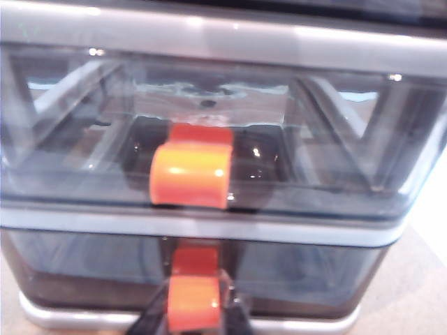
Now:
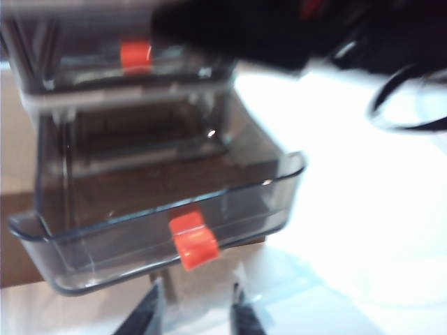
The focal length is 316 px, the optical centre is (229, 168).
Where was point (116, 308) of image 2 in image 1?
out of view
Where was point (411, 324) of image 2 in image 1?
out of view
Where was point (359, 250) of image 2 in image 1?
out of view
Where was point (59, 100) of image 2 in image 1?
[107, 219]
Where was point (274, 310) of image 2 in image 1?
out of view
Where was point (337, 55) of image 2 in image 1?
moved
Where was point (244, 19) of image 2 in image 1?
moved
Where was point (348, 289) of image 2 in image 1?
out of view
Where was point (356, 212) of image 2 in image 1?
out of view
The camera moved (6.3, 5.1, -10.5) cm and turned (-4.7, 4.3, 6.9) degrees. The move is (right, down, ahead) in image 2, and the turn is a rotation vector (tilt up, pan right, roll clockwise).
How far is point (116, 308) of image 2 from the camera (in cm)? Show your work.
Match in image 1: out of view, so can't triangulate
Depth ≈ 24.6 cm
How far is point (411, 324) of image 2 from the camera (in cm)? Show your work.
Match in image 1: out of view, so can't triangulate
Depth ≈ 24.4 cm
